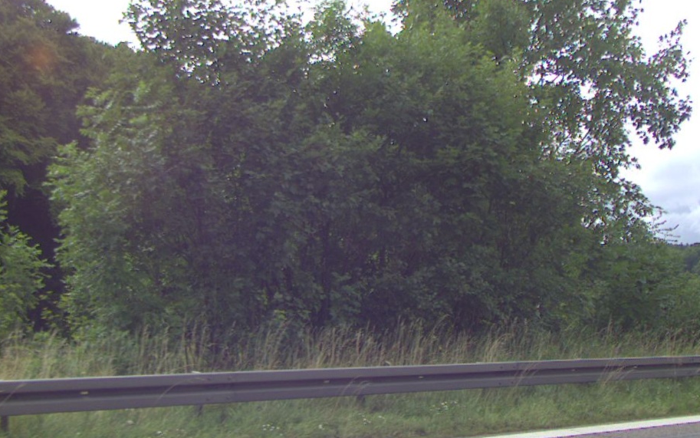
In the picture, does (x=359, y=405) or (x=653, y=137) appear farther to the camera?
(x=653, y=137)

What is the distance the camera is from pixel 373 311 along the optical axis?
1200 centimetres

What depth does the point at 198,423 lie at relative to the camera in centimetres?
728

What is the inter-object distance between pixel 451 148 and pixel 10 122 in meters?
52.3

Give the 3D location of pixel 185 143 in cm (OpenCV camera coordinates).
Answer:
(-228, -100, 1036)

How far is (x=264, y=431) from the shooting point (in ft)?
23.9

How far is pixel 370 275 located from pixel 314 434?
4.22 metres

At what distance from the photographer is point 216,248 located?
1002 centimetres

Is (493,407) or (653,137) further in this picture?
(653,137)

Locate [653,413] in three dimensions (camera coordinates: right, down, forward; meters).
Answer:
(3.88, 2.42, 10.01)

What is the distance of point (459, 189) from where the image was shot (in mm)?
12517

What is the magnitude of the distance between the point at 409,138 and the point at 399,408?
5.92 metres

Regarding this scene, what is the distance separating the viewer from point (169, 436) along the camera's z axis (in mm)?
6717

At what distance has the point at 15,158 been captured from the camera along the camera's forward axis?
5805 cm

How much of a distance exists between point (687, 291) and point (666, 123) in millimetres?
7660

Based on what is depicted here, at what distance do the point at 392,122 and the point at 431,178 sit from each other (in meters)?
1.05

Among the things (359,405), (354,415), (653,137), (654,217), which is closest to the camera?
(354,415)

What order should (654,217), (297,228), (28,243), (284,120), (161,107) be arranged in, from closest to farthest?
(161,107)
(284,120)
(297,228)
(28,243)
(654,217)

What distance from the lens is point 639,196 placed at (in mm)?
21605

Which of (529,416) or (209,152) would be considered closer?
(529,416)

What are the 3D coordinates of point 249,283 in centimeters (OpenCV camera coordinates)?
(-140, 85, 1030)

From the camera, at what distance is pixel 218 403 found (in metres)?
7.94

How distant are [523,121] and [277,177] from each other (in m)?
6.12
